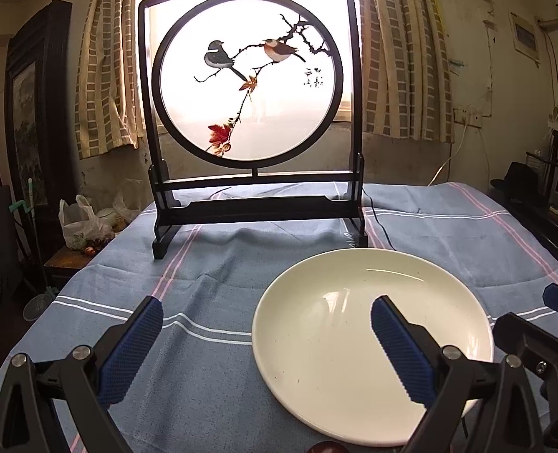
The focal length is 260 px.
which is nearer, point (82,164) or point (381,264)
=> point (381,264)
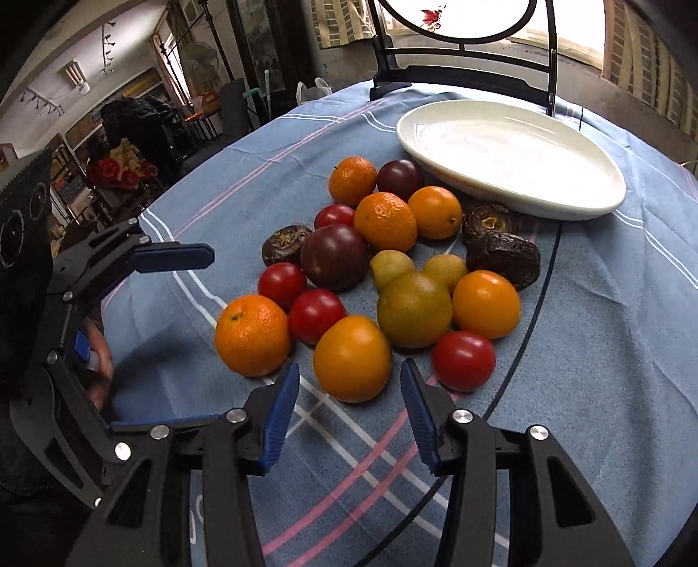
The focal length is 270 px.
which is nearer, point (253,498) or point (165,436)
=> point (165,436)
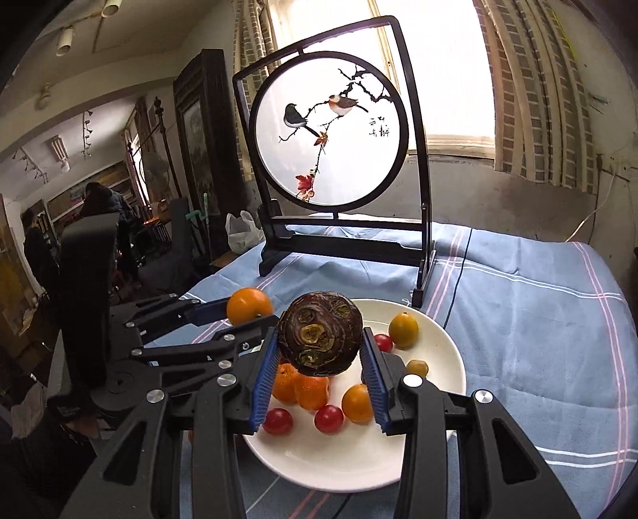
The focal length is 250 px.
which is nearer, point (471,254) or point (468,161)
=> point (471,254)
